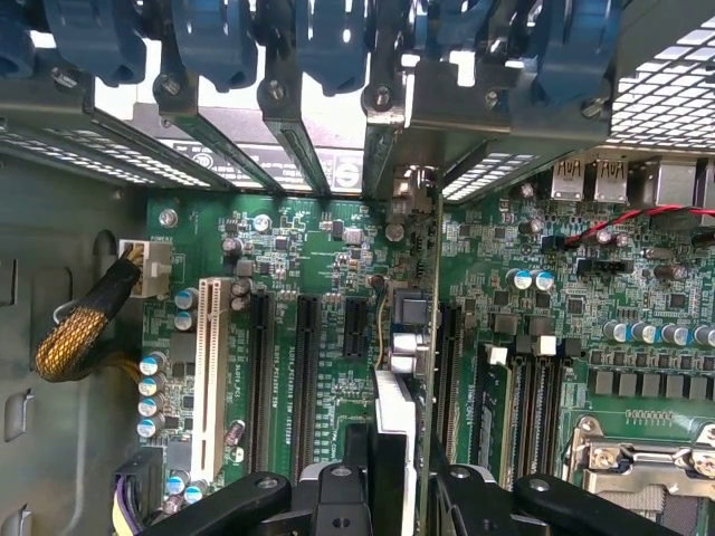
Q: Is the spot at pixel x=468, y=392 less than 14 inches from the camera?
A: yes
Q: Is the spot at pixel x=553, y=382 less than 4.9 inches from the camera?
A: no
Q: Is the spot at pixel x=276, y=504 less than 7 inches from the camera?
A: yes
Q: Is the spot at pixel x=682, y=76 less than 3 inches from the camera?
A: no
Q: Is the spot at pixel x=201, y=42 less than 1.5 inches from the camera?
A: no
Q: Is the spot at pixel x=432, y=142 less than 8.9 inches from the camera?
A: yes
